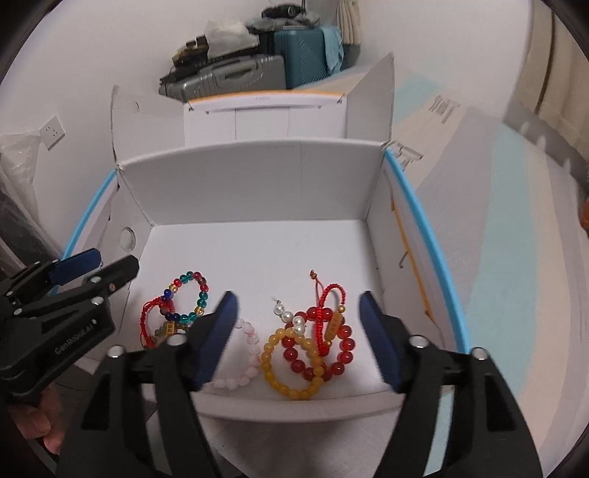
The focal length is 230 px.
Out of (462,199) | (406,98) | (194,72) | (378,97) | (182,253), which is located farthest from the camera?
(406,98)

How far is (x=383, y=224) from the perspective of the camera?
0.774ft

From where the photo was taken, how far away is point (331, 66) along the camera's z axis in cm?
80.9

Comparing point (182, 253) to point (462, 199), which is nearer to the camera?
point (182, 253)

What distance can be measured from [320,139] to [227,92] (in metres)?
0.59

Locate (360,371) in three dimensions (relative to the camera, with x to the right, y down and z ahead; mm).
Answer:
(58, 126, 186)

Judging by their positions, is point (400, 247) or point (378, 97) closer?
point (400, 247)

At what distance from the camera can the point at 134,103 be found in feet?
0.71

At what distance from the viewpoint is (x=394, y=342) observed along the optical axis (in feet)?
0.24

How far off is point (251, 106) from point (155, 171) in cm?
25.6

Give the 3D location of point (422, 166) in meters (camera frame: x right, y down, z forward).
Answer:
(0.247, -0.149, 0.394)

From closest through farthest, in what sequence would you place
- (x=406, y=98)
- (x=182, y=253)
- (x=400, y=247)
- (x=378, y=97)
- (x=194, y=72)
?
(x=400, y=247) → (x=378, y=97) → (x=182, y=253) → (x=194, y=72) → (x=406, y=98)

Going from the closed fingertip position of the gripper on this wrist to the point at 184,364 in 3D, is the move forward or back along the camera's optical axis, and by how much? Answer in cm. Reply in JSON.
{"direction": "back", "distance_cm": 6.8}

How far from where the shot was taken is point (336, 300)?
0.23m

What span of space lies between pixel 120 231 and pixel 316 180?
257 millimetres

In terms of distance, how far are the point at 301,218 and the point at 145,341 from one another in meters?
0.25

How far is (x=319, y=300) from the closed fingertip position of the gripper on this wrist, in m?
0.10

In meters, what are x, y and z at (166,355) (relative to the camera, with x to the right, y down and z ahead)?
(-0.045, 0.039, 0.060)

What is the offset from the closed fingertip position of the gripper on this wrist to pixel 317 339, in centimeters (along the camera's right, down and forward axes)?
(1.5, 5.7, 7.0)

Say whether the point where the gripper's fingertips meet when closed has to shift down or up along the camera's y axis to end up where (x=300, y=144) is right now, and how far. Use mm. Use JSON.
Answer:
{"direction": "up", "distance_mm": 131}

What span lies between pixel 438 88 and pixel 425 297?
107.4cm

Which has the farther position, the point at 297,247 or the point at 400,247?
the point at 297,247

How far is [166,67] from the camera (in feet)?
1.74

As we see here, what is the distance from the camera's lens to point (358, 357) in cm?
19.4

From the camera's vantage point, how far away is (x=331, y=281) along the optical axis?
0.806 ft

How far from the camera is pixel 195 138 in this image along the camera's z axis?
1.325 feet

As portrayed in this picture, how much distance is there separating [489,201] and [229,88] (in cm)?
77.8
